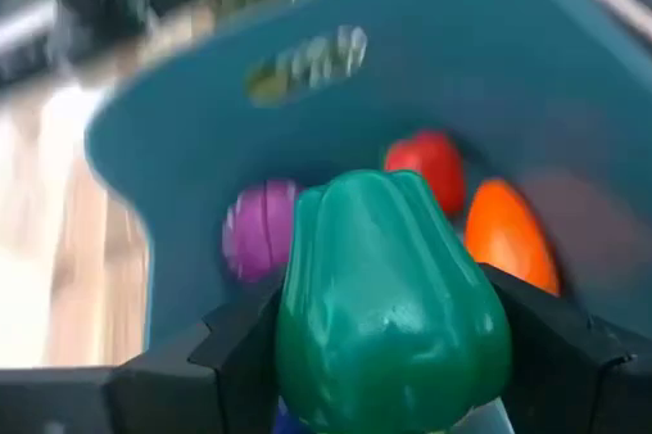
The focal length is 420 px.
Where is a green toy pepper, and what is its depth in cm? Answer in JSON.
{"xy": [393, 352], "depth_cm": 6.6}
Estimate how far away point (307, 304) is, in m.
0.07
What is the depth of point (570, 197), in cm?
15.6
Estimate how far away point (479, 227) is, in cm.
18.9
